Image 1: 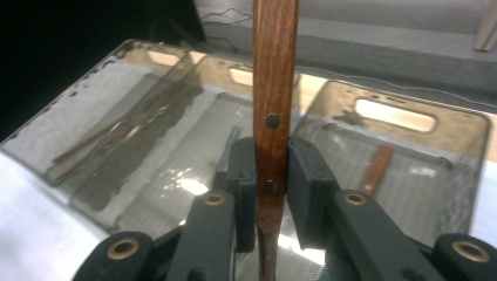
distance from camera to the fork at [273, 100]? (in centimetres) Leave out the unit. 8
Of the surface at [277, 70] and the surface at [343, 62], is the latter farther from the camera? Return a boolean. True
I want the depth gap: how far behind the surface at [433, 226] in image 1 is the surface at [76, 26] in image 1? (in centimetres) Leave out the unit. 77
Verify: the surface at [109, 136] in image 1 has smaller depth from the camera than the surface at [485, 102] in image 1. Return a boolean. True
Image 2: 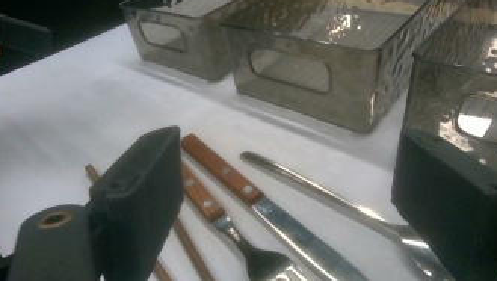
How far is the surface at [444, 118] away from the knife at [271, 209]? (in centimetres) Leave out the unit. 13
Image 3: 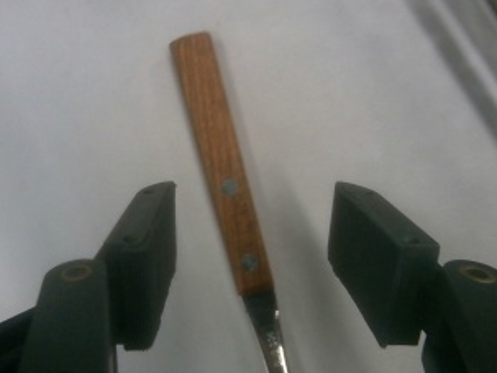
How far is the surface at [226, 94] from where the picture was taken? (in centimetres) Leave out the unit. 14
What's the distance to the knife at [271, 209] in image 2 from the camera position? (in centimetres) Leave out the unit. 22
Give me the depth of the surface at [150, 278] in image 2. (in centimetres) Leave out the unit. 20
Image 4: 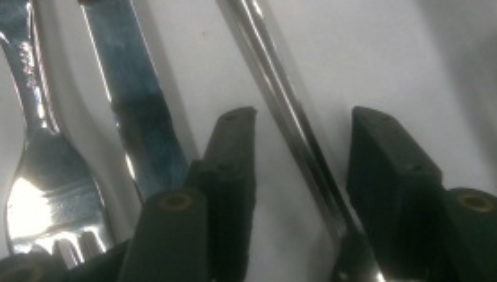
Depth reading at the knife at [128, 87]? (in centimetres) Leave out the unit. 10
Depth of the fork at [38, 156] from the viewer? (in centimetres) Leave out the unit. 10
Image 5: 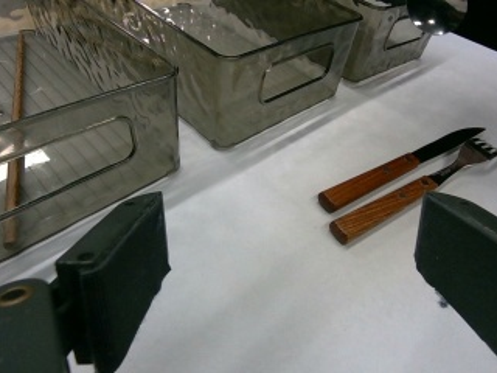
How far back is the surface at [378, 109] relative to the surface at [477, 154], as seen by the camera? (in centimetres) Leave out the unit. 6
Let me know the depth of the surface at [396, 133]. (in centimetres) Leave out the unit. 30
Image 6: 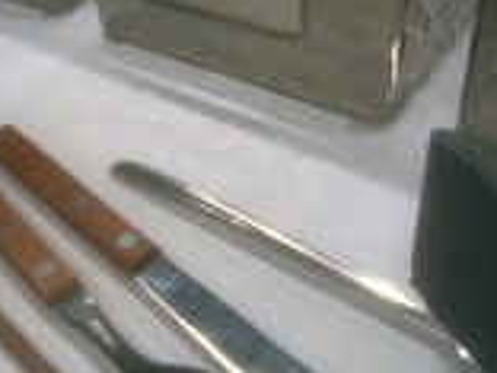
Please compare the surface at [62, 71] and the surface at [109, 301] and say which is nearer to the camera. surface at [109, 301]
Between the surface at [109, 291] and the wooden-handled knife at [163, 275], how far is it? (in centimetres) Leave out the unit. 2
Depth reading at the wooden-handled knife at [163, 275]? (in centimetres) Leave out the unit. 22
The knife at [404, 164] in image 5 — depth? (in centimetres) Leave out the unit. 26
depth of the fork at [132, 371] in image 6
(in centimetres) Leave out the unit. 20
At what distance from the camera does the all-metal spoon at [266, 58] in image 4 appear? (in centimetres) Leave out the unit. 11
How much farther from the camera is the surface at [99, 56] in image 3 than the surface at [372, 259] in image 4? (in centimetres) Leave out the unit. 5
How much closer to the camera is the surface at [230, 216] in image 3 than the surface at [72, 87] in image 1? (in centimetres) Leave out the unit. 28
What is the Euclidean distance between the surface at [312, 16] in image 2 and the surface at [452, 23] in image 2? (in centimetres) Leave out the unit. 21
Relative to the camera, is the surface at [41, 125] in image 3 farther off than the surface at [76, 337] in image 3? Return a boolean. True
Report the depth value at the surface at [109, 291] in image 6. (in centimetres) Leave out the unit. 23
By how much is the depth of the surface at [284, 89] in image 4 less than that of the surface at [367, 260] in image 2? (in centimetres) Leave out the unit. 8
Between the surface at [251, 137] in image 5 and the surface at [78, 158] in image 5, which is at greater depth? surface at [251, 137] in image 5
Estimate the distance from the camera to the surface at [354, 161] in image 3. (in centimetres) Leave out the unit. 14
